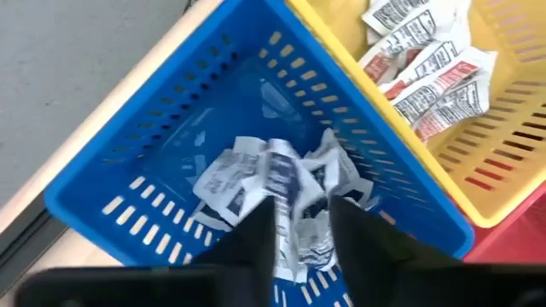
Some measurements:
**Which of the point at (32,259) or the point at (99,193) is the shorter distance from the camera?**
The closer one is the point at (99,193).

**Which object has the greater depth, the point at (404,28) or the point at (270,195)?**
The point at (404,28) is further.

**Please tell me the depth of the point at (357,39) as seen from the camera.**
6.0 inches or so.

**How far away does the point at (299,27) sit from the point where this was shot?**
Roughly 3.8 inches from the viewpoint.

